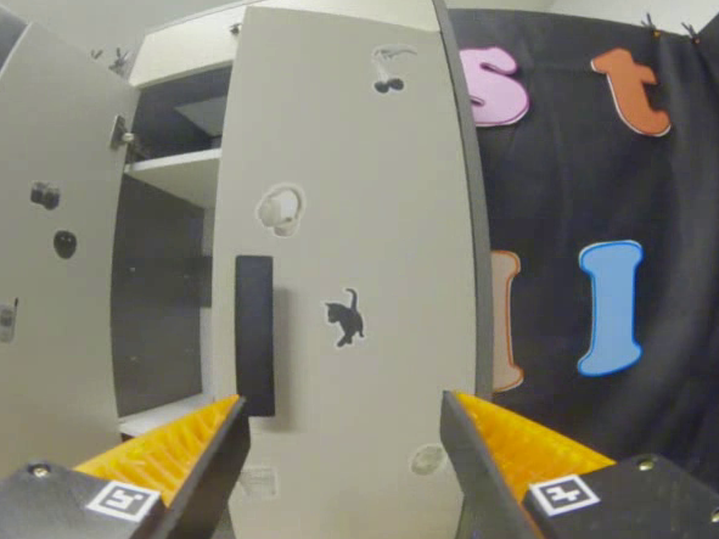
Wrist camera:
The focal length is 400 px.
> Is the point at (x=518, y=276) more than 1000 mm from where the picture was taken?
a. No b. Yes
a. No
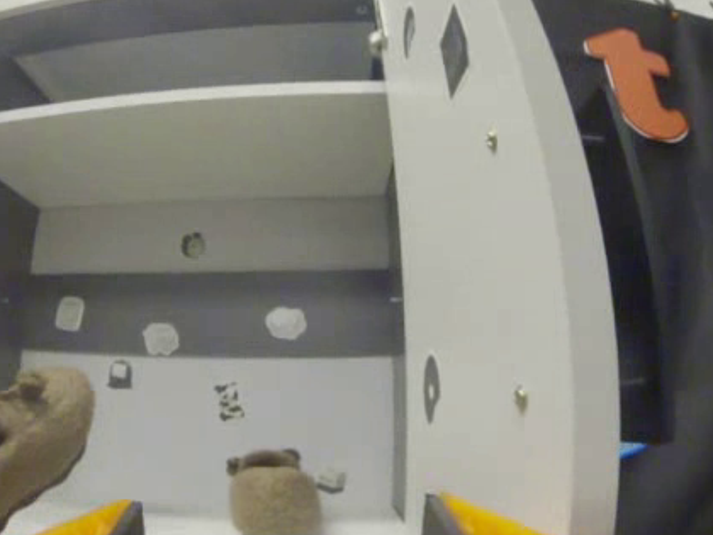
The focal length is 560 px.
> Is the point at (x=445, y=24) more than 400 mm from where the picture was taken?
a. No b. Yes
a. No
